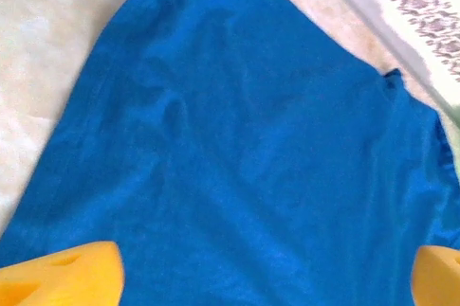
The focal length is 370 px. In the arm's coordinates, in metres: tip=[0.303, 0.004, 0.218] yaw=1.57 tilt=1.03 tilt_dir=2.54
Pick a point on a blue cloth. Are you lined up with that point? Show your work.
Blue cloth: pixel (268, 180)
Spot straight below the gripper: (46, 255)
Offset right in the picture ≈ 0.190 m
Offset up in the picture ≈ 0.072 m
Picture right, in the arm's axes = (cos(yaw), sin(yaw)) = (cos(1.57), sin(1.57)) = (0.001, 1.000)
Picture up, in the arm's axes = (-sin(yaw), cos(yaw)) = (-1.000, 0.001)
Move = offset right × picture right + offset up × picture up = 0.190 × (0.001, 1.000) + 0.072 × (-1.000, 0.001) = (-0.072, 0.190) m
Goal = tip + move = (0.303, 0.004) + (-0.072, 0.190) = (0.231, 0.194) m
Distance to move = √((-0.072)² + 0.190²) = 0.203 m
Lined up (within 0.02 m)? 0.203 ≥ 0.02, so no
